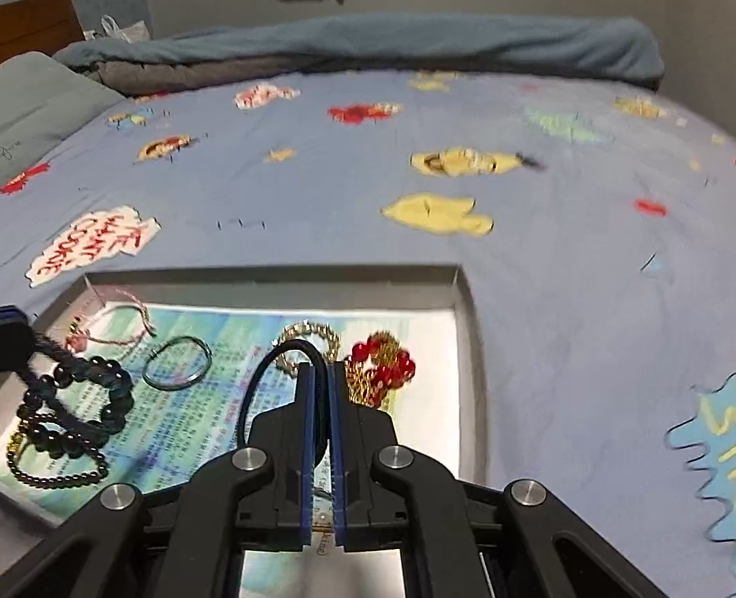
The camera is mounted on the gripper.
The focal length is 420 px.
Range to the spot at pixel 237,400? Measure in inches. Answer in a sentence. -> The spot at pixel 237,400 is at a depth of 9 inches.
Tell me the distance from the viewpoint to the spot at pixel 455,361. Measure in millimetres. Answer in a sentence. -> Relative to the camera, the spot at pixel 455,361 sits at a depth of 228 millimetres.
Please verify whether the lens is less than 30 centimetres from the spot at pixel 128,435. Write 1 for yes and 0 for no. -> 1
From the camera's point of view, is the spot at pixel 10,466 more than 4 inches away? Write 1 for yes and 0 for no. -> 1
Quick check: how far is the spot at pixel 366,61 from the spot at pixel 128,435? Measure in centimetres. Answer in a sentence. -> The vector from the spot at pixel 366,61 to the spot at pixel 128,435 has a length of 102 centimetres.
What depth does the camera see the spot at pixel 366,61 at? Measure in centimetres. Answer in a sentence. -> The spot at pixel 366,61 sits 95 centimetres from the camera.
